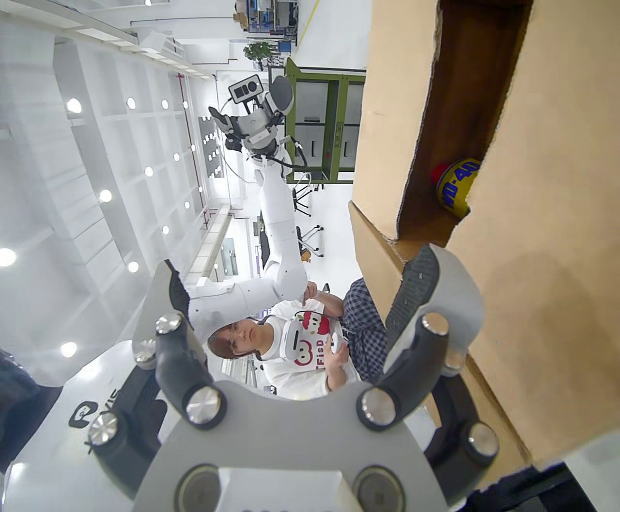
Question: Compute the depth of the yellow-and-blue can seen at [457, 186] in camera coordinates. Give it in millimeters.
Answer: 246 millimeters

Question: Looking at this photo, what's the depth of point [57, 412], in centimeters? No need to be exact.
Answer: 26 centimeters

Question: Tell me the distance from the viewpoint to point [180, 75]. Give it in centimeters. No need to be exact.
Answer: 576 centimeters

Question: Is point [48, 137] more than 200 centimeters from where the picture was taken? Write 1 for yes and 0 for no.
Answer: 1

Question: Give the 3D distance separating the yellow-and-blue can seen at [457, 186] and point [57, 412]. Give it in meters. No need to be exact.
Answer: 0.55 meters

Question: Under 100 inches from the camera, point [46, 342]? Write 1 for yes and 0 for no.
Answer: 0

